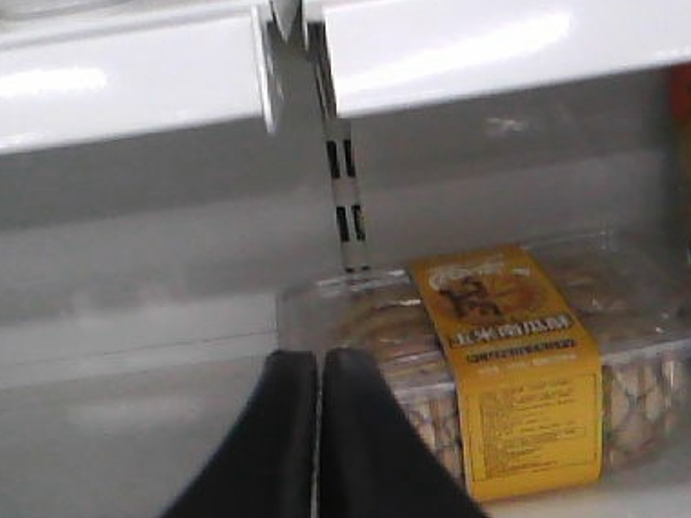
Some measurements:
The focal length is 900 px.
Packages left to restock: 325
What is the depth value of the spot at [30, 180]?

641 mm.

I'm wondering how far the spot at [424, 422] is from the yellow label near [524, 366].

60 mm.

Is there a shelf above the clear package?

Yes, a white shelf is above it.

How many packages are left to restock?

There are 325 packages left to restock.

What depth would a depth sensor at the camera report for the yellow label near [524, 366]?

453 mm.

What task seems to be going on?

The gripper seems to be reaching toward a packaged food item on a shelf, perhaps to pick it up.

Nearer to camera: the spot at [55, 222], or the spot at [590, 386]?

The spot at [590, 386].

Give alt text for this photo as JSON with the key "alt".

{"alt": "A dark gripper in front of a clear food package with a printed band on a white store shelf"}

